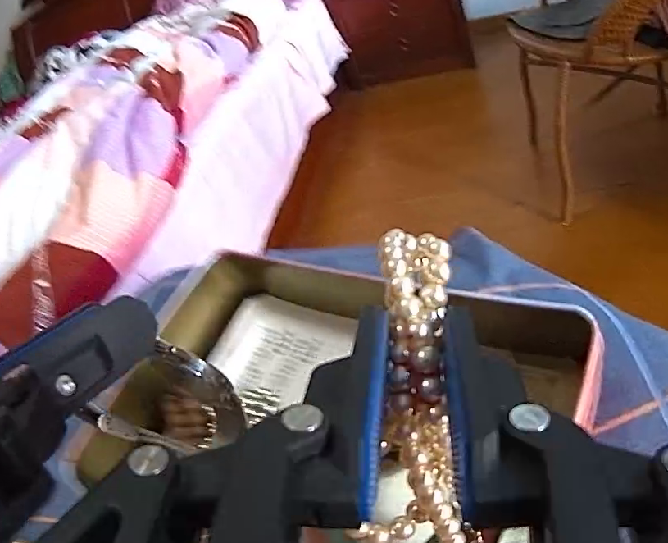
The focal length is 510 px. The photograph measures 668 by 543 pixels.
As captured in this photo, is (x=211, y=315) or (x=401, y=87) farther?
(x=401, y=87)

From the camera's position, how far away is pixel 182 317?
0.259 m

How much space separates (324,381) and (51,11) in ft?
9.705

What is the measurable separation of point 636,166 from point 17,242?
1.397 metres

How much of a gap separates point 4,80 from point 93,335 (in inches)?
128.65

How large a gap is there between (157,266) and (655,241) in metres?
1.009

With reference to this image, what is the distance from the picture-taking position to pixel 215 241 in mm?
974

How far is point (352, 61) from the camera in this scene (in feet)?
6.331

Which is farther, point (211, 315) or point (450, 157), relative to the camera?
point (450, 157)

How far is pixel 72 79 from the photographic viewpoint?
1327 millimetres

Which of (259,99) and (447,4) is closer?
(259,99)

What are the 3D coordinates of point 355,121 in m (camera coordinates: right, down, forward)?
(0.075, -0.562, 1.841)

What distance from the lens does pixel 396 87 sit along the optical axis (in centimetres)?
194.0

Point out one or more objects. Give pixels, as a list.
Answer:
- pearl necklace (419, 291)

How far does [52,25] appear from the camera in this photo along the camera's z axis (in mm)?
2208

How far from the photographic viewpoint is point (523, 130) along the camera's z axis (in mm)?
1429

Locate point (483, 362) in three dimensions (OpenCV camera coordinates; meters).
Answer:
(0.029, 0.019, 0.096)

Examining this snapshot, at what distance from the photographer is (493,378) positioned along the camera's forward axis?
91 mm
